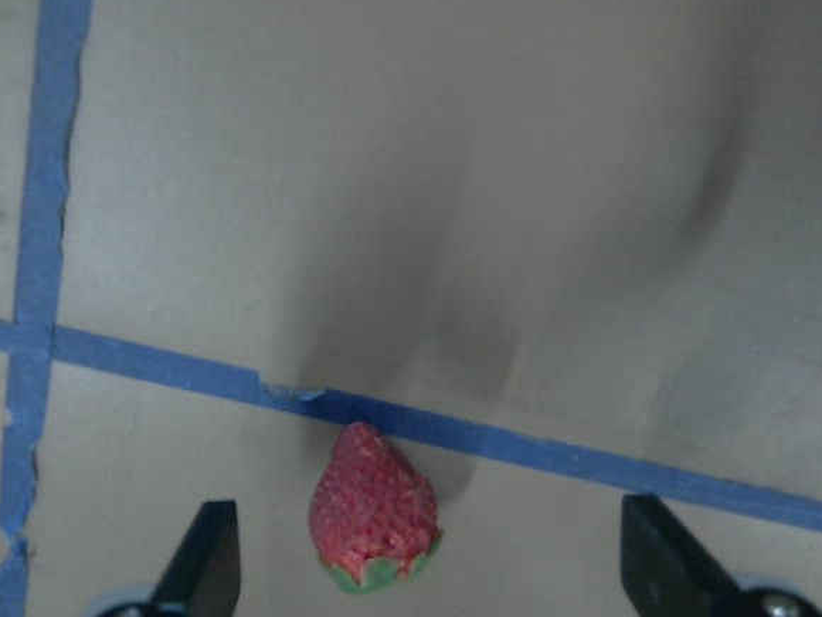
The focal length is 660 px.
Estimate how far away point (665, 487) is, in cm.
17.3
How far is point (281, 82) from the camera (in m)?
0.133
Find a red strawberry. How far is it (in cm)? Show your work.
Location: (372, 517)
Endpoints: (325, 474), (420, 570)
Apparent size = √((420 - 325)² + (570 - 474)²) = 135 px
Physical size ≈ 3.0 cm
Depth = focal length × physical size / apparent size = 660 × 3.0 / 135 = 14.7 cm
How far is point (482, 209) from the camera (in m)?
0.144
